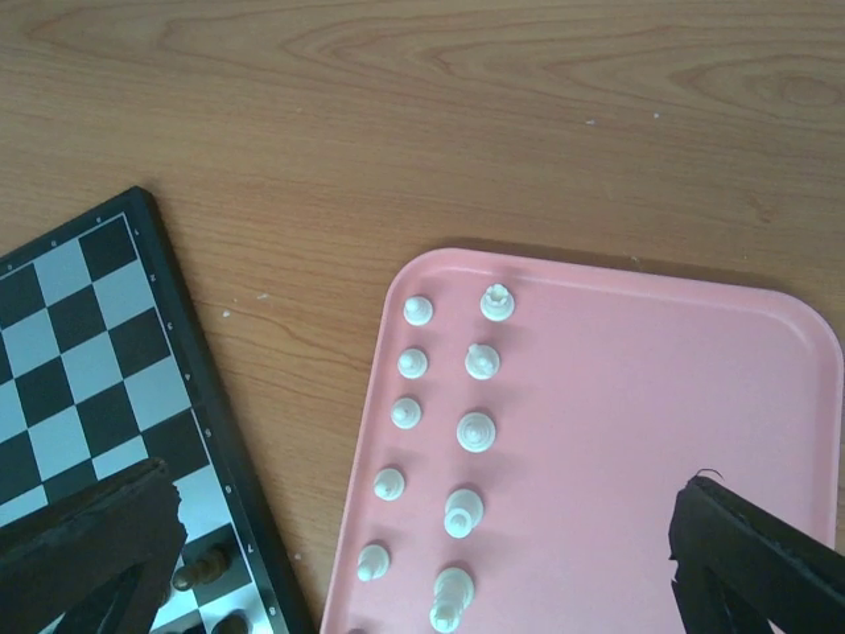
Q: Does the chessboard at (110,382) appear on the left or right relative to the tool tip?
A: Looks like left.
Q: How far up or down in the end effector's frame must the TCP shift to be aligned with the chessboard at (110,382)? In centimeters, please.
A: It's 8.7 cm down.
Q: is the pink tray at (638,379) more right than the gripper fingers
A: Yes
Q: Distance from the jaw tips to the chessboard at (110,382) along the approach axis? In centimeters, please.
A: 16.9 cm forward.
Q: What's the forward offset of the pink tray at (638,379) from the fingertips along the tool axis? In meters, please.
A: Looks like 0.151 m.
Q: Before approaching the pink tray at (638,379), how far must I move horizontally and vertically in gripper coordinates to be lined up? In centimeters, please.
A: Go 10.5 cm right and 7.0 cm down.
